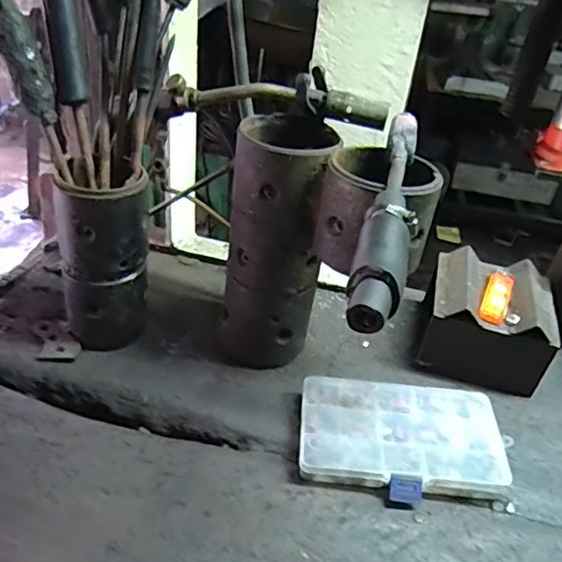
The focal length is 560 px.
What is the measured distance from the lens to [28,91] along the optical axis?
0.449 metres

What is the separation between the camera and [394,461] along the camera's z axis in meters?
0.469

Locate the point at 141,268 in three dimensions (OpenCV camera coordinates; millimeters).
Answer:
(-134, -12, 537)

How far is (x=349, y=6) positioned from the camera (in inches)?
26.52

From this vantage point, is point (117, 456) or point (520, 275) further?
point (520, 275)

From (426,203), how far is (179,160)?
332 millimetres

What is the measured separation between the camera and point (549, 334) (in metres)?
0.537

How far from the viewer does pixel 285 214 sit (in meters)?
0.468

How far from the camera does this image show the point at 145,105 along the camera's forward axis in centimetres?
49.1

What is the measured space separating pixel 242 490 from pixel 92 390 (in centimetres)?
18.2

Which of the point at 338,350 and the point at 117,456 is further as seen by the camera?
the point at 338,350

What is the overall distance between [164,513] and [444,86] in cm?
246.5

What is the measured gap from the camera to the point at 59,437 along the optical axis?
48.3 cm

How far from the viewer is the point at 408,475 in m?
0.457

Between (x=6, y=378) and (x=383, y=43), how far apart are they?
563 mm

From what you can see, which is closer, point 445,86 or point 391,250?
point 391,250

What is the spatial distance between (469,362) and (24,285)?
0.499 m

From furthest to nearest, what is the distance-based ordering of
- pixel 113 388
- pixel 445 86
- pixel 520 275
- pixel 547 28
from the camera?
pixel 445 86, pixel 547 28, pixel 520 275, pixel 113 388

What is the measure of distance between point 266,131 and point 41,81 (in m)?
0.190

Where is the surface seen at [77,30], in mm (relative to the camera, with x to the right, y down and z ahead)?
(-168, -207, 461)

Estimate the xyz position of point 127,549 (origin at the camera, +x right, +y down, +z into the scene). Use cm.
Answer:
(-11.3, 19.7, 41.0)

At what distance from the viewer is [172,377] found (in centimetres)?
54.5

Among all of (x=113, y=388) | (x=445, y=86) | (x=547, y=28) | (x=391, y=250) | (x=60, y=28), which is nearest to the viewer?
(x=391, y=250)
